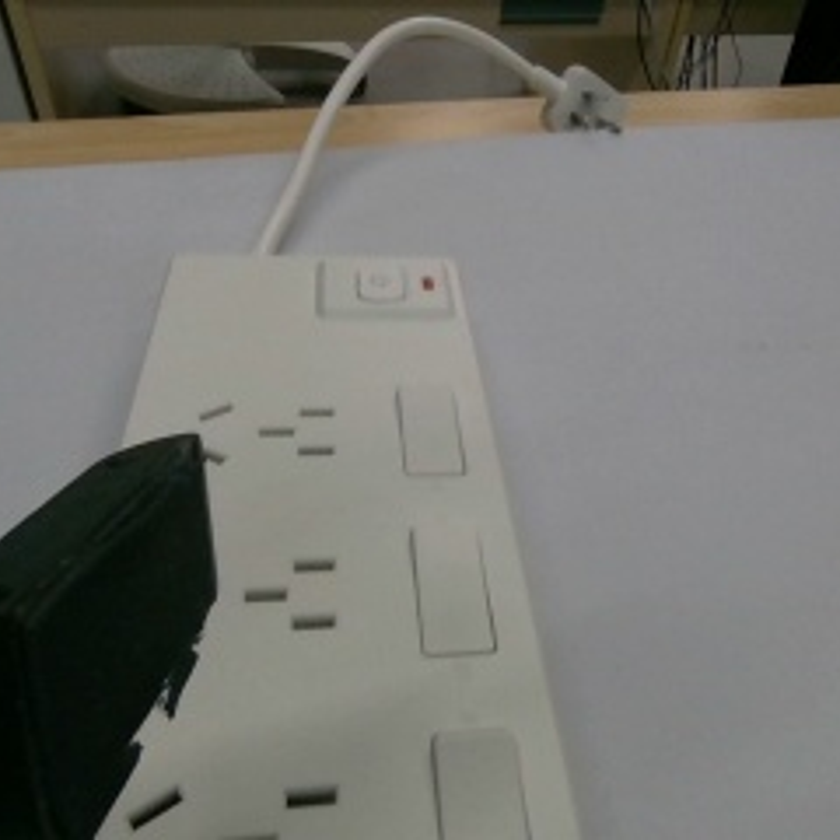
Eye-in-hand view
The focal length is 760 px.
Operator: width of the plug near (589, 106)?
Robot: Approximately 4 centimetres.
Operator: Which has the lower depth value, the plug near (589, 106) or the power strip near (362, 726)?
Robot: The power strip.
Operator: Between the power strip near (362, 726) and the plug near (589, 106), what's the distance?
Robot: Approximately 35 centimetres.
